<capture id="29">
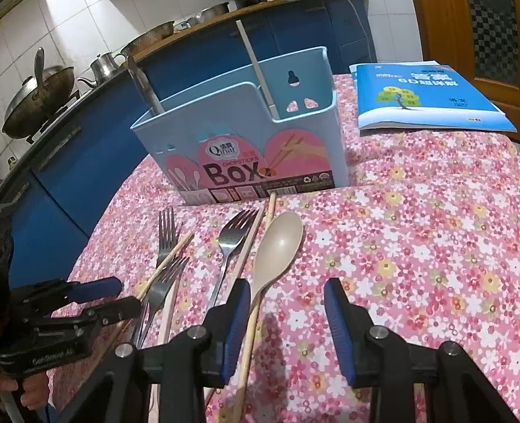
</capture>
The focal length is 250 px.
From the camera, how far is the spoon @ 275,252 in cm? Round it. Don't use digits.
Seventeen centimetres.

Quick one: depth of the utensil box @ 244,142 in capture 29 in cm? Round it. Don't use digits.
Nineteen centimetres.

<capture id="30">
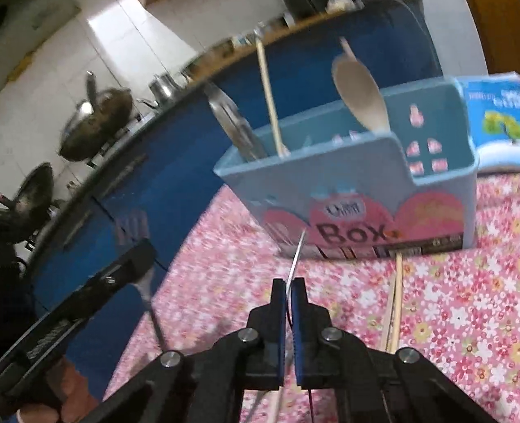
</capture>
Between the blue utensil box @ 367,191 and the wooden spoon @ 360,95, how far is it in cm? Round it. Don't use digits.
Seven centimetres.

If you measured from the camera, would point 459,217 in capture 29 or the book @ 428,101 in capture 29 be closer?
Point 459,217 in capture 29.

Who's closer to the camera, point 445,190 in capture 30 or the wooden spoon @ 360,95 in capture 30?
Point 445,190 in capture 30.

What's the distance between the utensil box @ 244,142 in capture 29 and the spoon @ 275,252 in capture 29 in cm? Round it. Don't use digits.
Nine centimetres.

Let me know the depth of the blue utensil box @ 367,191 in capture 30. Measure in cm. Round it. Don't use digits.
Fourteen centimetres.

